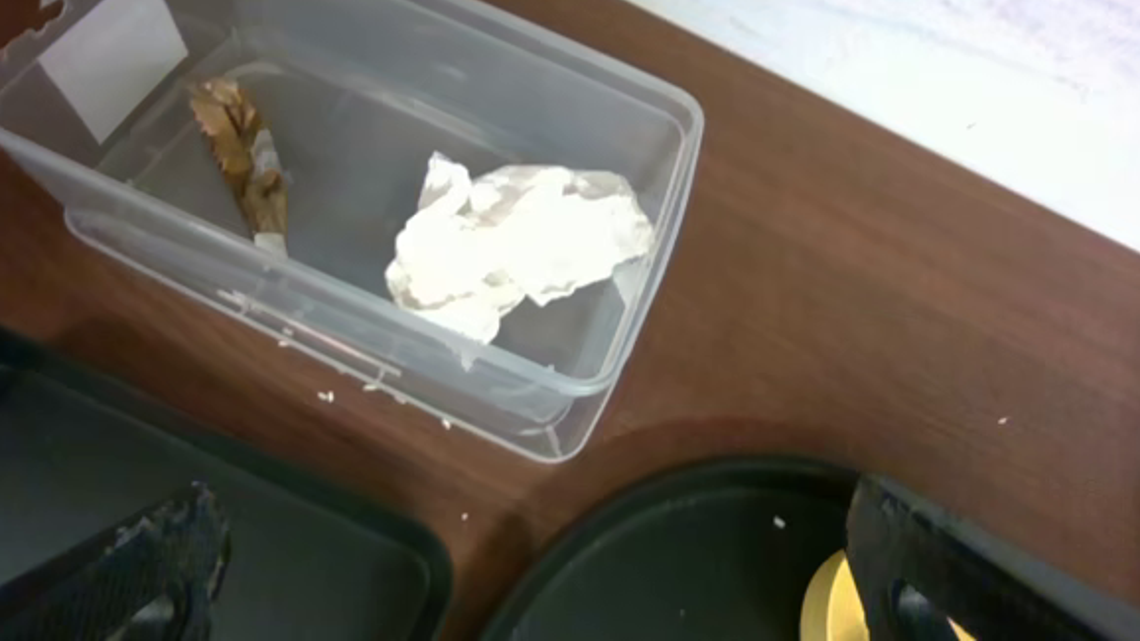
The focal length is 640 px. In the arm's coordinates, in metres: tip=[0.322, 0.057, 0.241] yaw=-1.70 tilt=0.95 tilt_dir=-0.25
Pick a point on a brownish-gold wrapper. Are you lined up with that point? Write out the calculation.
Brownish-gold wrapper: at (227, 115)
Where the gripper would land if lowered straight down: (453, 587)
Offset right in the image ≈ -0.155 m
Offset up in the image ≈ 0.257 m
Image right, in the arm's axes = (cos(yaw), sin(yaw)) = (cos(-1.70), sin(-1.70)) = (-0.129, -0.992)
Image up, in the arm's axes = (-sin(yaw), cos(yaw)) = (0.992, -0.129)
Move = offset right * image right + offset up * image up = -0.155 * (-0.129, -0.992) + 0.257 * (0.992, -0.129) = (0.275, 0.121) m
New position = tip + move = (0.322, 0.057) + (0.275, 0.121) = (0.597, 0.178) m
Length of the move = sqrt(0.275^2 + 0.121^2) = 0.300 m
Lined up (within 0.02 m)? 0.300 >= 0.02, so no
